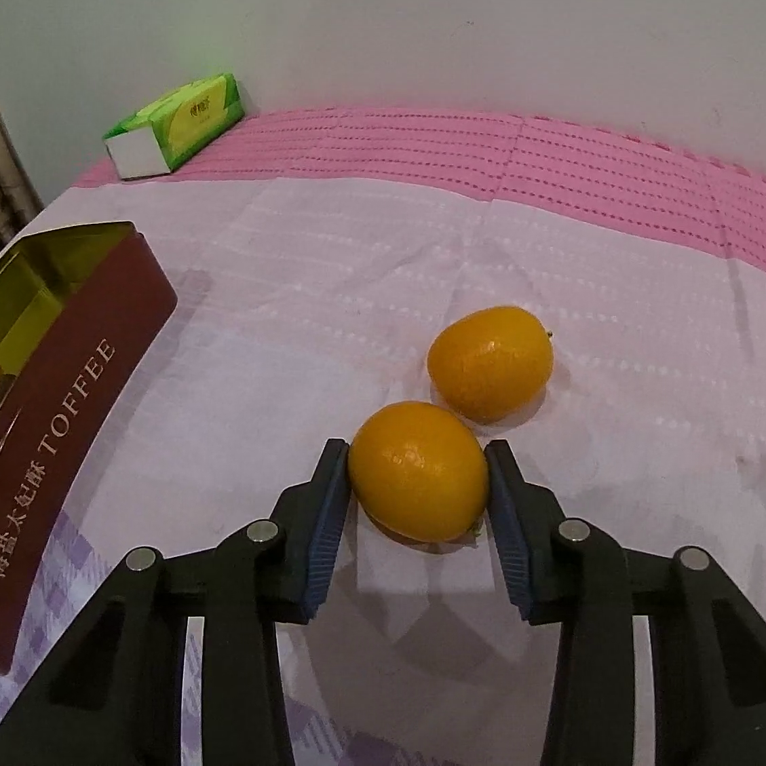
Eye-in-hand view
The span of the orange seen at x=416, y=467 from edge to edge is 3.6cm.
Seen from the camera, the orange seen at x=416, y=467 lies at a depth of 9.7cm.
